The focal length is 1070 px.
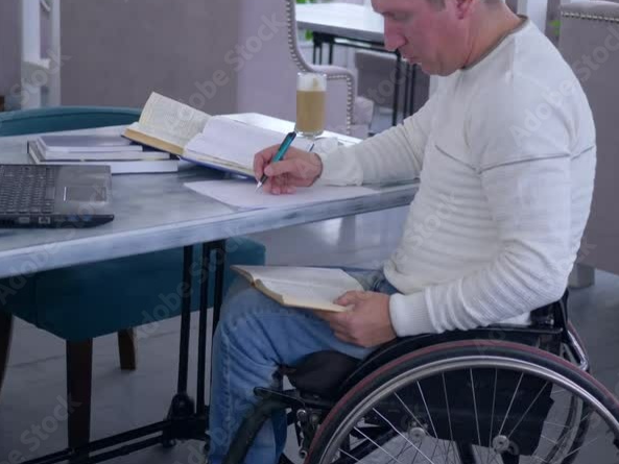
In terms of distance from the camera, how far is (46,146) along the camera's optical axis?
5.97 ft

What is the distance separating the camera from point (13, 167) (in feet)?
5.53

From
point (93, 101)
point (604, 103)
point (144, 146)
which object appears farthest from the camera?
point (93, 101)

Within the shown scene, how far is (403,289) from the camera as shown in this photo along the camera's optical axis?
5.19 ft

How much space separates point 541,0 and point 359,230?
1061 mm

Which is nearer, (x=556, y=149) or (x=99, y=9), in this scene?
(x=556, y=149)

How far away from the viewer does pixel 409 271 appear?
1589 millimetres

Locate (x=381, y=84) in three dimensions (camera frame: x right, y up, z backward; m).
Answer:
(0.41, 0.84, -6.10)

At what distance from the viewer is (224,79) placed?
12.9 ft

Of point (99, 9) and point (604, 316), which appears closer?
point (604, 316)

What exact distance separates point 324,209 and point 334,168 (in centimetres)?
15

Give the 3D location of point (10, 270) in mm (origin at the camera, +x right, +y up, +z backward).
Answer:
(-363, -47, -1293)

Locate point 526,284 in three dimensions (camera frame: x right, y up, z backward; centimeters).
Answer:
(28, -7, -140)

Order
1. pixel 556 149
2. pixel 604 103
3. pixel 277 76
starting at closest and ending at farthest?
pixel 556 149 → pixel 604 103 → pixel 277 76

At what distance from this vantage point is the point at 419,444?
60.8 inches

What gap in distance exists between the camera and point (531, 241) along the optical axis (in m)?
1.38

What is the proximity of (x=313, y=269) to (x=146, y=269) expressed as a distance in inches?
17.0

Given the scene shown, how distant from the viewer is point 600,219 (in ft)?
10.8

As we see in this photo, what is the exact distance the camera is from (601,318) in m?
3.21

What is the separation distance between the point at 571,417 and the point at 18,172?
93cm

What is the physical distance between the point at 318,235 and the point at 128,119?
4.90 feet

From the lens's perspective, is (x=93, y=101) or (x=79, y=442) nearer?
(x=79, y=442)

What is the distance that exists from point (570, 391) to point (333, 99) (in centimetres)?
295
